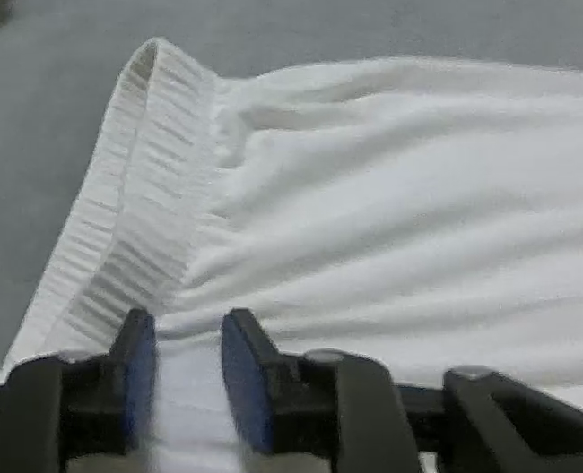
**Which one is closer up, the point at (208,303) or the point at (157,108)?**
the point at (208,303)

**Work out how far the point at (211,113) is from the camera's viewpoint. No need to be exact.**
approx. 8 inches

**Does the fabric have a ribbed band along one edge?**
Yes, there is a ribbed band along its left edge.

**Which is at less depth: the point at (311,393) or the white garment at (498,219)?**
the point at (311,393)

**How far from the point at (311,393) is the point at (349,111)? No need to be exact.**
approx. 5 inches

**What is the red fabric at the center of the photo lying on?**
The fabric is white, on a grey surface.

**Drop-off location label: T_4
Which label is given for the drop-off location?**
T_4

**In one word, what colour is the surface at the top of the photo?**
Grey

